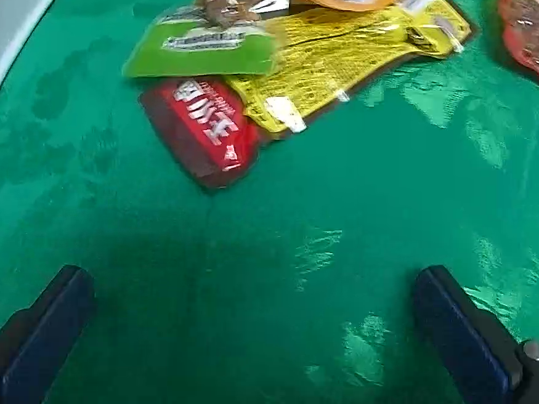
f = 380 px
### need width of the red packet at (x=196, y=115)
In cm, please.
3.2 cm.

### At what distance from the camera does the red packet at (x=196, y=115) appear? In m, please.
0.142 m.

